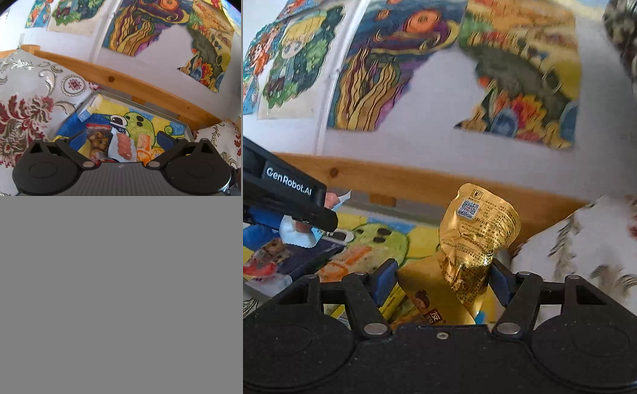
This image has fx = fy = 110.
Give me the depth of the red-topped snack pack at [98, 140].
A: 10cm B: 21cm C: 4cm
B: 21cm
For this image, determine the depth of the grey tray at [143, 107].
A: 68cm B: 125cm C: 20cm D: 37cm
D: 37cm
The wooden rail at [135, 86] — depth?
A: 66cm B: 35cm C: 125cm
B: 35cm
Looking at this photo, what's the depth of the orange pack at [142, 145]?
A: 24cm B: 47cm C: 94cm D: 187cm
A: 24cm
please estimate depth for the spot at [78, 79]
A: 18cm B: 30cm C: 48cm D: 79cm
B: 30cm
